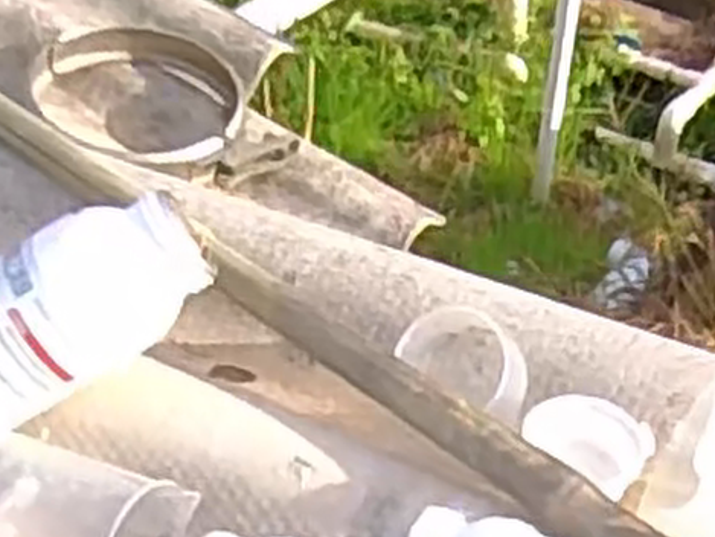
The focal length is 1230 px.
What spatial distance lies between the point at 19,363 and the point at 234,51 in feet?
2.707

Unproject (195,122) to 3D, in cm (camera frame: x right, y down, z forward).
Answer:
(-15.6, -14.1, 123.8)

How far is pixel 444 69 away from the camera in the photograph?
2.223m

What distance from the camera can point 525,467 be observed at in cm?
51.0

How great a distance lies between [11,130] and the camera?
72.3cm

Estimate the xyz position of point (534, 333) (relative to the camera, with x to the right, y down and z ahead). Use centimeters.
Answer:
(8.8, 3.2, 60.6)

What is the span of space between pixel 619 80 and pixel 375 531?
6.063 feet

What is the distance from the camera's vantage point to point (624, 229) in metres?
1.884

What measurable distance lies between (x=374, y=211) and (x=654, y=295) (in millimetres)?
444

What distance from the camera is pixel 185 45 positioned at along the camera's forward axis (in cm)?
126.2

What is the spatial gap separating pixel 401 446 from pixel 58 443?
0.519 feet

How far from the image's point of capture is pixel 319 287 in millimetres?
644

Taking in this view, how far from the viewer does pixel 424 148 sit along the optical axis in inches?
83.56

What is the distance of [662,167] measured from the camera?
7.016 ft

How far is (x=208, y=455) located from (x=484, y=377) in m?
0.141

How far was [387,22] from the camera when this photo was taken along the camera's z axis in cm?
234.4

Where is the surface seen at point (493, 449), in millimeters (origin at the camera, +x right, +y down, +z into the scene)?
(58, 77, 518)
